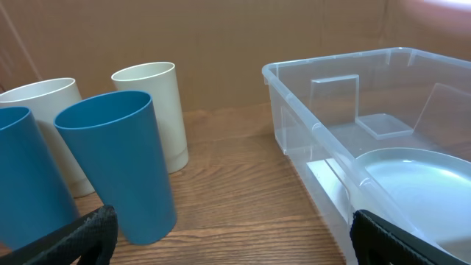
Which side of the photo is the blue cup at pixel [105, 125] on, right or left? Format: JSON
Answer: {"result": "left"}
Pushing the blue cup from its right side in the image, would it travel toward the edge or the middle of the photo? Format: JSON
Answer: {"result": "the edge"}
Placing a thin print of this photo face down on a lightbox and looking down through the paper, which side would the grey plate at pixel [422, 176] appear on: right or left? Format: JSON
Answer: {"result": "left"}
